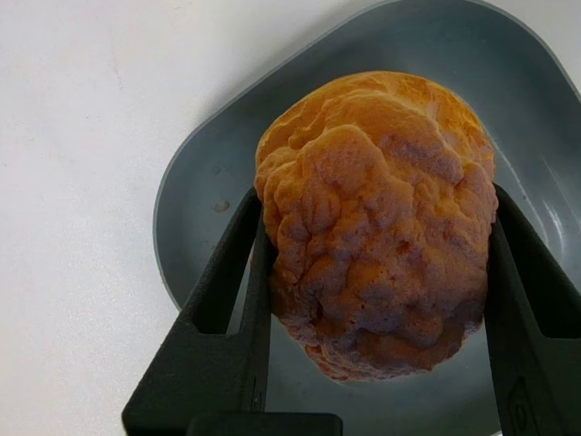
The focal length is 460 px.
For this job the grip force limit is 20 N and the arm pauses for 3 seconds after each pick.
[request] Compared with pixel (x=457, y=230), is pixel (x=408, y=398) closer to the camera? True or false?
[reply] false
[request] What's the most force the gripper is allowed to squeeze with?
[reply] The grip force limit is 20 N.
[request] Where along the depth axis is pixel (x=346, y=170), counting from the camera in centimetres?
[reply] 9.4
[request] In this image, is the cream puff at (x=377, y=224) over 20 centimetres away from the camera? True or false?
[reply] false
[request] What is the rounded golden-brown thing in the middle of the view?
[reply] It looks like a baked pastry, such as a cream puff.
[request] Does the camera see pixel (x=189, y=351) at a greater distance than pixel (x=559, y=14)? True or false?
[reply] false
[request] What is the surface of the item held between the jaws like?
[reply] Bumpy, wrinkled and browned
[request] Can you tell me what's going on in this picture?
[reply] A black gripper is holding a browned, puffy pastry over a grey dish on a white surface.
